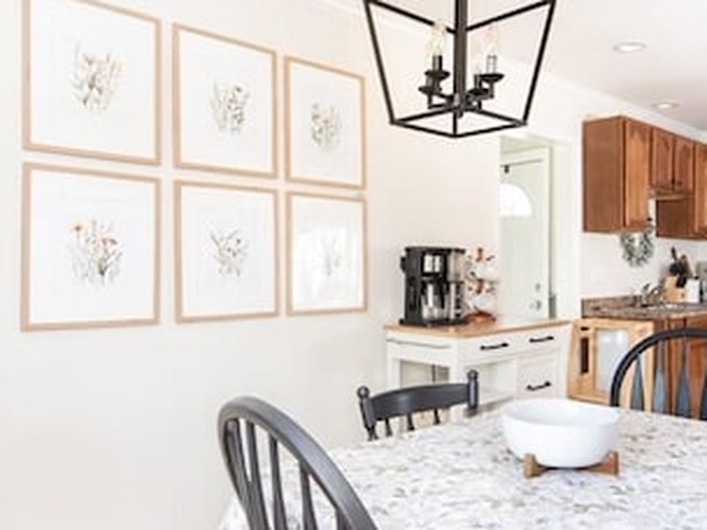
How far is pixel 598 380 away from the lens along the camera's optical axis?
168 inches

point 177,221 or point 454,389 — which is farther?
point 177,221

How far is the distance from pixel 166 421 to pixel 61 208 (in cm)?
84

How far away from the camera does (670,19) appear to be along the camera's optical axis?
332 cm

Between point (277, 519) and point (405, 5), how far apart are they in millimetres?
2733

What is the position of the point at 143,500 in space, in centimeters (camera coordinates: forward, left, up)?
(269, 76, -88)

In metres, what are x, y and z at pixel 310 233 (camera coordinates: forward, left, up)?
(3.13, 0.17, 0.13)

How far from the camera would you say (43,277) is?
8.13 ft

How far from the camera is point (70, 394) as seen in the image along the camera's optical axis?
2536 millimetres

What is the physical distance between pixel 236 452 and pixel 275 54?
2.24 metres

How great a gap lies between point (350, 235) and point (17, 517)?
1.66 meters

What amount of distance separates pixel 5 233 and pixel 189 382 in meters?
0.80

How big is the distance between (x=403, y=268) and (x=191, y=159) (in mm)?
1107

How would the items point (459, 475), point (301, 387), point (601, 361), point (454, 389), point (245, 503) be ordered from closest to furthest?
point (245, 503) < point (459, 475) < point (454, 389) < point (301, 387) < point (601, 361)

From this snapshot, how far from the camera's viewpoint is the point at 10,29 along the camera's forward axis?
247cm

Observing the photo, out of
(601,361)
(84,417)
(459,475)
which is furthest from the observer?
(601,361)

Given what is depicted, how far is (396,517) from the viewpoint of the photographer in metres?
1.26

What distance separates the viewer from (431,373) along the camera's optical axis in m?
3.55

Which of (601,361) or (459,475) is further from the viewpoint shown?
(601,361)

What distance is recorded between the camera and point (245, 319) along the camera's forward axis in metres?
2.95

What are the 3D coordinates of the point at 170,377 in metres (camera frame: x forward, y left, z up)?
(2.75, 0.66, -0.43)

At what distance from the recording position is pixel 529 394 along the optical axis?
11.2 feet

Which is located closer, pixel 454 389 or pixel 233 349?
pixel 454 389
